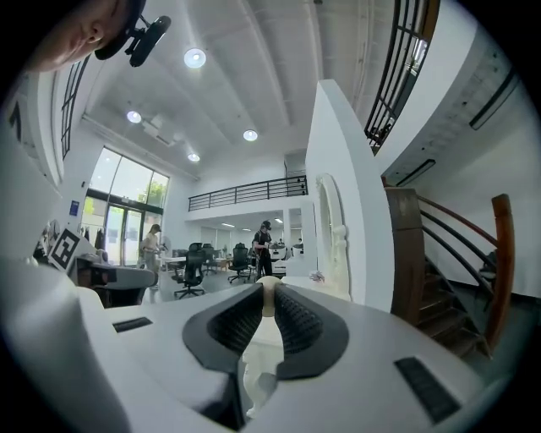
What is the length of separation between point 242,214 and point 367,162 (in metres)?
4.949

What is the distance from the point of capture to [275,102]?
143.28 inches

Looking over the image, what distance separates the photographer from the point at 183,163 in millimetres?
5175

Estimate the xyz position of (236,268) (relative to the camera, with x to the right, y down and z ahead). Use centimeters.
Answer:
(-103.1, 144.9, 354.2)

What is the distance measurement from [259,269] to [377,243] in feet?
10.437

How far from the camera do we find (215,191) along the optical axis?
5.538m

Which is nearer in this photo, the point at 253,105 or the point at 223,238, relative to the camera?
the point at 253,105

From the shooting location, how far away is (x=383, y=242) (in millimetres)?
318

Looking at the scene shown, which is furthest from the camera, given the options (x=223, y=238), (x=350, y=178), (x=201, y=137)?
(x=223, y=238)

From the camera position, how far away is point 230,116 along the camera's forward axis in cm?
388.8

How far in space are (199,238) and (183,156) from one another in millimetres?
4207

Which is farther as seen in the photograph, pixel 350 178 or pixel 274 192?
pixel 274 192

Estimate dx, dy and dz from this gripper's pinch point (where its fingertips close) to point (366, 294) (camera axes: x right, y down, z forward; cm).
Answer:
(30.6, 18.3, 20.2)

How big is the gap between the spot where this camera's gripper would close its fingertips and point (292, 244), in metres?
4.631

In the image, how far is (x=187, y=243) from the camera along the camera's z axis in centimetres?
534.3

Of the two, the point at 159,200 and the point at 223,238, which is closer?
the point at 159,200

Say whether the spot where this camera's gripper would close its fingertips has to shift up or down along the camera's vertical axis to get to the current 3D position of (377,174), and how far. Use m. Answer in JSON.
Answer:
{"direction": "up", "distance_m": 0.210}

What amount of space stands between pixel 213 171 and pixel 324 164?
6.227m

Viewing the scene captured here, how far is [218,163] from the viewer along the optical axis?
18.989 ft

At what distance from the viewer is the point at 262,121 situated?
435.9cm

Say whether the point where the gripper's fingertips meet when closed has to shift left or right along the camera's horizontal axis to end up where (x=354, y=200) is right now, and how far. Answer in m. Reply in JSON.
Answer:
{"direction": "right", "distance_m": 0.312}

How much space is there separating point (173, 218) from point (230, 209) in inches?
107.79

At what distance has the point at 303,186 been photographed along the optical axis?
15.534ft

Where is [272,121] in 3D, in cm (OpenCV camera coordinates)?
(5.9, -398.0, 438.9)

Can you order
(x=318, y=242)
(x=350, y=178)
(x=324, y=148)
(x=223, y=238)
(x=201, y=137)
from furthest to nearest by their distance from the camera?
(x=223, y=238), (x=201, y=137), (x=318, y=242), (x=324, y=148), (x=350, y=178)

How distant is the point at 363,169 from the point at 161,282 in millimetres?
3894

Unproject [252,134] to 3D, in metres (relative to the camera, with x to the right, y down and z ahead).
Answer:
(-0.690, -3.106, 4.122)
